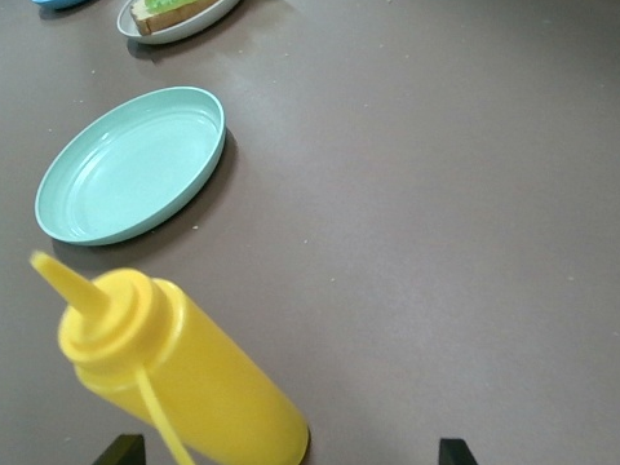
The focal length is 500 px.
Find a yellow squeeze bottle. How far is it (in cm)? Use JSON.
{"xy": [138, 342], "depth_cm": 16.6}
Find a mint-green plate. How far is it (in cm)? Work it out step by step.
Pixel: (133, 168)
Edge pixels: (42, 226), (222, 111)
Size in the image = sqrt((222 - 42)^2 + (226 - 111)^2) = 214 px
Physical size ≈ 19.2 cm
Depth = focal length * physical size / size in the image = 500 * 19.2 / 214 = 44.9 cm
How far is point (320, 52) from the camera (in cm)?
51.6
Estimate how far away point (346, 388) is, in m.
0.292
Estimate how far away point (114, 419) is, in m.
0.330
